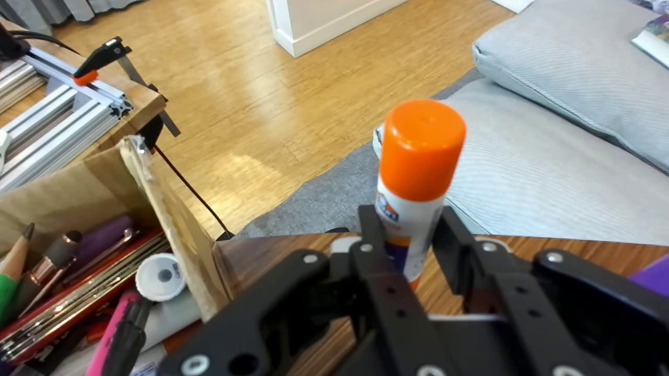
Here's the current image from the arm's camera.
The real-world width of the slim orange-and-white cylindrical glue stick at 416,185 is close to 2.6 cm.
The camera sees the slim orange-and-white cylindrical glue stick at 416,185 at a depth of 13.2 cm.
